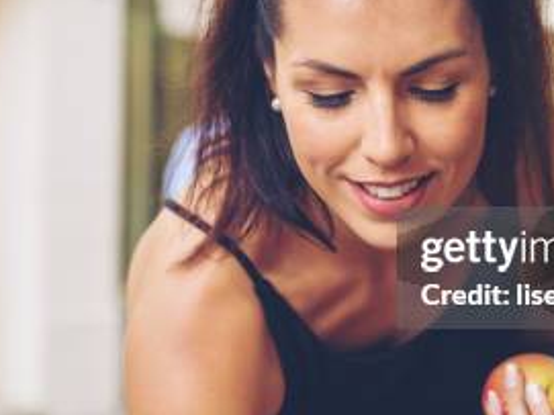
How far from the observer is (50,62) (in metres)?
2.05

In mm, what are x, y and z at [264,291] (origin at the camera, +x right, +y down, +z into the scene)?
(-11, 76, 1252)

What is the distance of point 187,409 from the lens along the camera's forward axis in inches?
48.0

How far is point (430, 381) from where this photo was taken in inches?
52.8

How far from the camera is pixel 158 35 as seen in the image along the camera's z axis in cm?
158

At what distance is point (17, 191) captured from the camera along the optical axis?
2.01m

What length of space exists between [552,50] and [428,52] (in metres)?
0.17

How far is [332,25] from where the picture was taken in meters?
1.19

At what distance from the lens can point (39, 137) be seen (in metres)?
2.07

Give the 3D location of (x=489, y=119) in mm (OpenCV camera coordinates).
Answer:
(194, -80, 1250)

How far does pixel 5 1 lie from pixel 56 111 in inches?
13.1

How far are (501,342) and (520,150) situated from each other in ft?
0.62

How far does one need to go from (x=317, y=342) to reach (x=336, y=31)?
29 centimetres

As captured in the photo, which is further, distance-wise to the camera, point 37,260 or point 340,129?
point 37,260

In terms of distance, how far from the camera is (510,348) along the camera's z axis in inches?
52.7

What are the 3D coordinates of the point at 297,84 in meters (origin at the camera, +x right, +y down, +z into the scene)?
(0.02, -0.11, 1.22)

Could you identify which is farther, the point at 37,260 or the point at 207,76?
the point at 37,260

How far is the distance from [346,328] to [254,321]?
0.11m

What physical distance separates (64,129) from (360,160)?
0.76 metres

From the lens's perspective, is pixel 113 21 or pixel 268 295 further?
pixel 113 21

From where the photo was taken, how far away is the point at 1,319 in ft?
6.22
